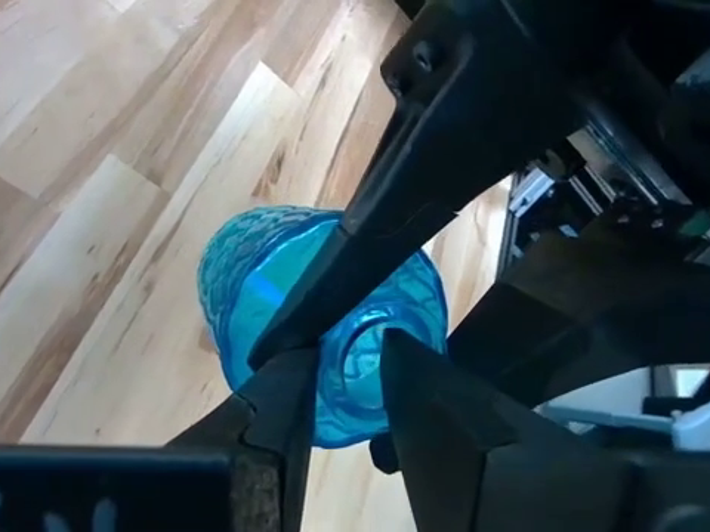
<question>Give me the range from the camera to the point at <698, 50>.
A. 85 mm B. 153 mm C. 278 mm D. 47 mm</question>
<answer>A</answer>
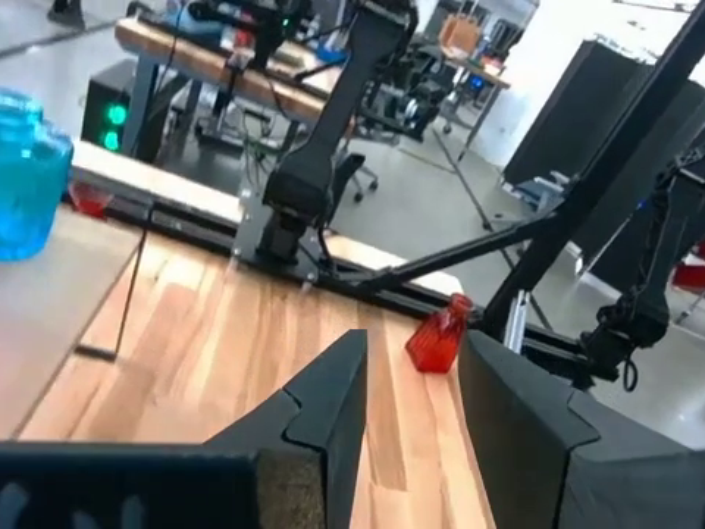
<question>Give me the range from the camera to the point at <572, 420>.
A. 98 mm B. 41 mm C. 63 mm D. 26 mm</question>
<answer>C</answer>
